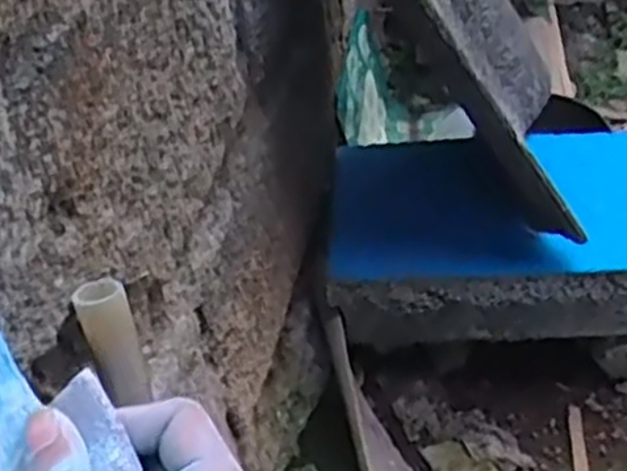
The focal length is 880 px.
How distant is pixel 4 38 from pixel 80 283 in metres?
0.114

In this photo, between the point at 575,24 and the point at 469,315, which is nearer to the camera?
the point at 469,315

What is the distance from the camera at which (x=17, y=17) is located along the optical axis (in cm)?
33.1

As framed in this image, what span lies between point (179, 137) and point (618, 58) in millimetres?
882

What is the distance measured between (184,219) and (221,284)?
0.290 feet

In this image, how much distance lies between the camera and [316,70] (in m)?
0.799

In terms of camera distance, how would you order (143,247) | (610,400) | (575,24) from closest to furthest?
1. (143,247)
2. (610,400)
3. (575,24)

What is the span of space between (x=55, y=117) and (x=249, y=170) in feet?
0.925

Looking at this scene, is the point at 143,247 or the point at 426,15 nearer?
the point at 143,247

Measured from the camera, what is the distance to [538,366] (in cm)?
83.3

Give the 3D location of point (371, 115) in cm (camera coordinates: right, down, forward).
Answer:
(6.9, -14.1, 103.9)

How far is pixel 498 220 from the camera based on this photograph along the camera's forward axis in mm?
793

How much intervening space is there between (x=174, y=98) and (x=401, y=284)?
1.038 feet

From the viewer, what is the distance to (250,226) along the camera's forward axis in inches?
25.38

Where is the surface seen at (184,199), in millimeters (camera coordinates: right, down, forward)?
(-73, -20, 510)

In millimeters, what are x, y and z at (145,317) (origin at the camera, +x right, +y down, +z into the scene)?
(-92, 45, 487)

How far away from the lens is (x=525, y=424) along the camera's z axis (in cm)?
79.2

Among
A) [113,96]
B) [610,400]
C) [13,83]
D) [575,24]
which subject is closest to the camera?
[13,83]

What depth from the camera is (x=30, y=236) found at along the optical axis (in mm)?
351

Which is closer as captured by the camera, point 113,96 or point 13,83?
point 13,83

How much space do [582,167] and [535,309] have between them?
13.1 centimetres

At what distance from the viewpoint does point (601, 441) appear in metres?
0.772

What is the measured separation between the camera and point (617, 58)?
1198 mm
